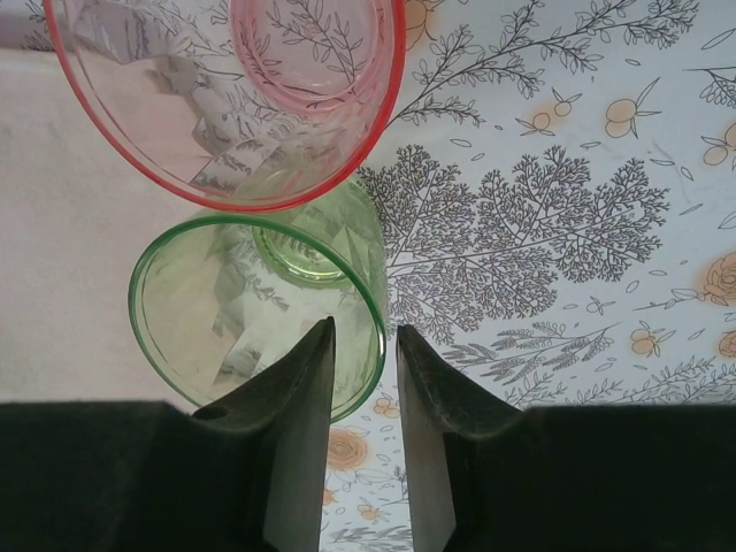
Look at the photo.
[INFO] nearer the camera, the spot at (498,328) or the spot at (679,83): the spot at (679,83)
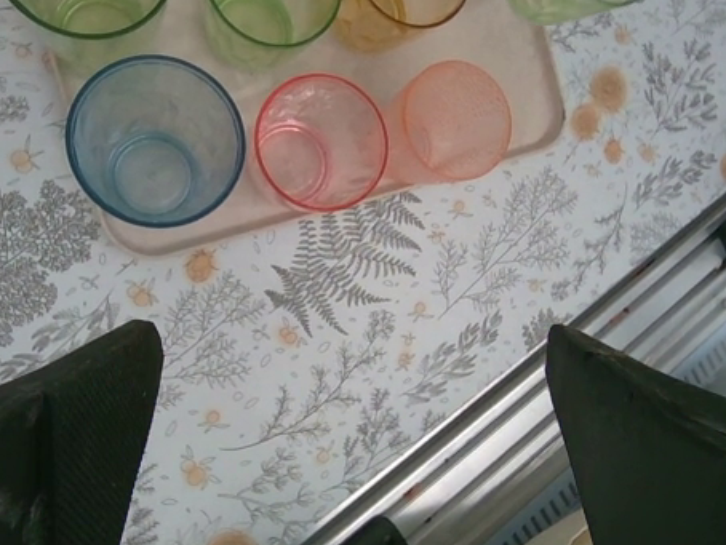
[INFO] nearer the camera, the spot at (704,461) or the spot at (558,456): the spot at (704,461)
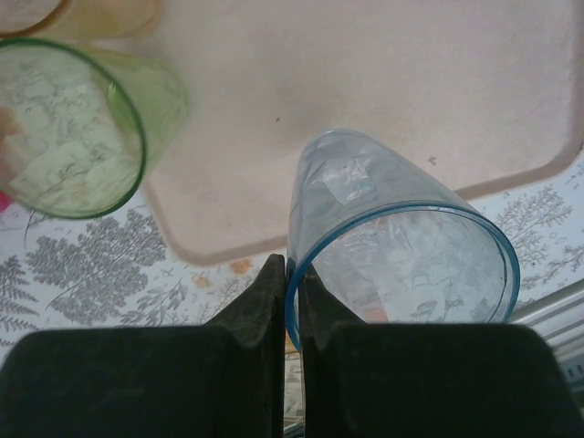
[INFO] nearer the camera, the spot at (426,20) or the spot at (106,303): the spot at (426,20)
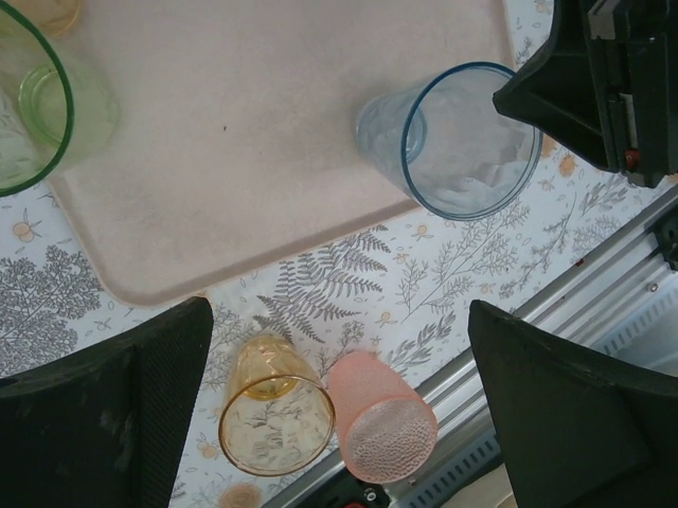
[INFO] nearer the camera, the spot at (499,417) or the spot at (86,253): the spot at (499,417)
